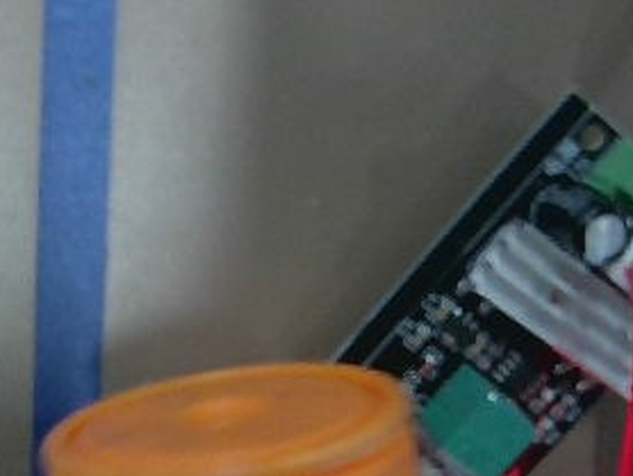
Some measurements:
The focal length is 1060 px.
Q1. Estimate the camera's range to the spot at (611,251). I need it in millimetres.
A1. approx. 146 millimetres

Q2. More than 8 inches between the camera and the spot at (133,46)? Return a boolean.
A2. false

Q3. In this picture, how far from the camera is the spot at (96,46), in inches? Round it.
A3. approx. 6 inches

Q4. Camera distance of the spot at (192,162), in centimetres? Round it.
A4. approx. 15 centimetres

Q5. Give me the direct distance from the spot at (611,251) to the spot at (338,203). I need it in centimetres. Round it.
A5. approx. 4 centimetres

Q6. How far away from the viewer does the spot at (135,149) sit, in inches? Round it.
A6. approx. 6 inches

